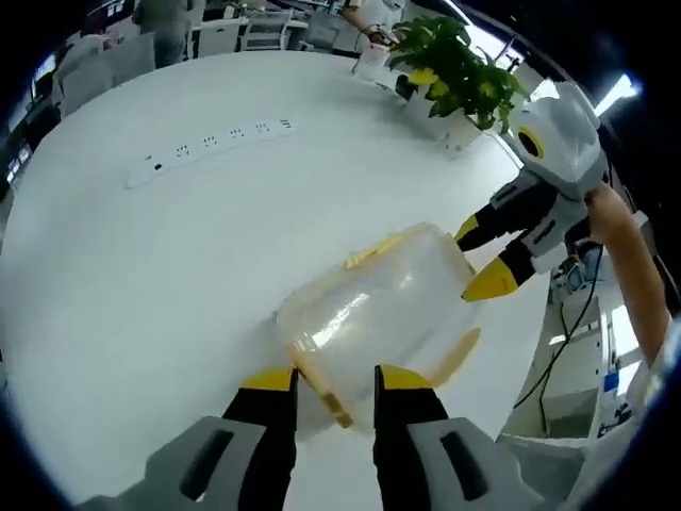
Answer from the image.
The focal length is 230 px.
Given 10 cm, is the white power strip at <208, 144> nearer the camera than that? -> No
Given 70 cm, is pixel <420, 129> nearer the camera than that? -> Yes
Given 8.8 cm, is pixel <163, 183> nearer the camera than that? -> No
